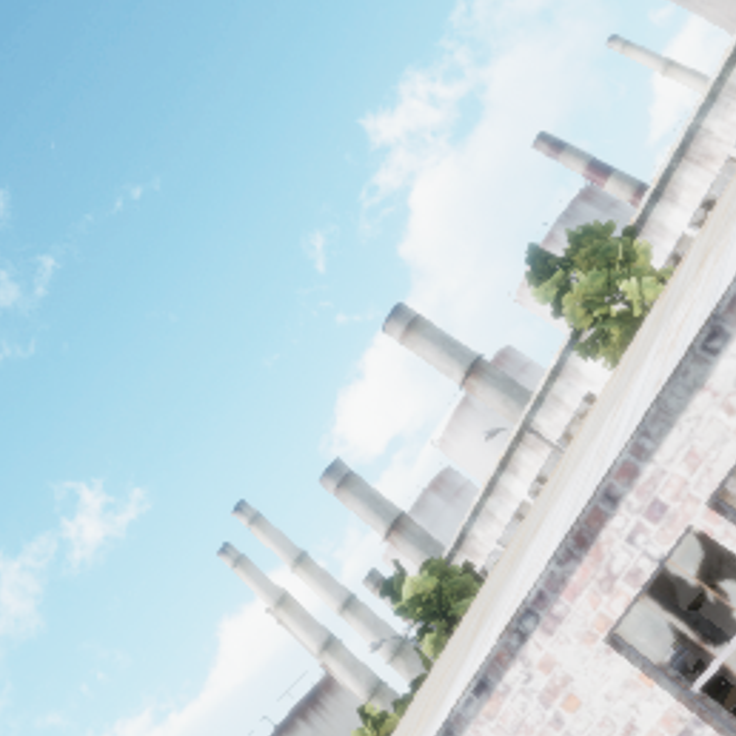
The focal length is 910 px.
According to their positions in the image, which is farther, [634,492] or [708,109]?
[708,109]

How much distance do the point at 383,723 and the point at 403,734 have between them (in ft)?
181

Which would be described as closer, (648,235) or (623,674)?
(623,674)

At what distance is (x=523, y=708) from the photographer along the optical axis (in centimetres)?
1080

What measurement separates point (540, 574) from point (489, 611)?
13.4ft

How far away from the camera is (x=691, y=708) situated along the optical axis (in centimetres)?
964

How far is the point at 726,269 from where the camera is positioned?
316 inches

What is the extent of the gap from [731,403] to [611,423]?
2.69 metres

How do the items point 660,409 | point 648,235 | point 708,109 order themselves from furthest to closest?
point 648,235 > point 708,109 > point 660,409

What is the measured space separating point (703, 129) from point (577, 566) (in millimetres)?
34733

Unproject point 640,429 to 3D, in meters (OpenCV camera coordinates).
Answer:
(2.30, 0.38, 8.57)

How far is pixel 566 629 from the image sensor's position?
1001 cm

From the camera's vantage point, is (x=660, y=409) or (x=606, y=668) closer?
(x=660, y=409)

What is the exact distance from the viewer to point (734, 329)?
7.72 metres

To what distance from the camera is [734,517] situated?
8.59 metres

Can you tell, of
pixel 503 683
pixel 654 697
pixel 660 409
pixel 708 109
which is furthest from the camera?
pixel 708 109

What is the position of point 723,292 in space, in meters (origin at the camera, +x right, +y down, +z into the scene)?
(2.67, -0.69, 7.41)

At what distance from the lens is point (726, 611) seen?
12.6 m

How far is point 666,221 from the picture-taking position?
1668 inches

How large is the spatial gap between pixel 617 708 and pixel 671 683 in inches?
25.1

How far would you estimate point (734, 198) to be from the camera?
10839mm

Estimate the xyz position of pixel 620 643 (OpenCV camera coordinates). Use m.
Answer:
(2.31, 2.39, 9.88)

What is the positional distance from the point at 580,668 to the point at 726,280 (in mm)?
4385
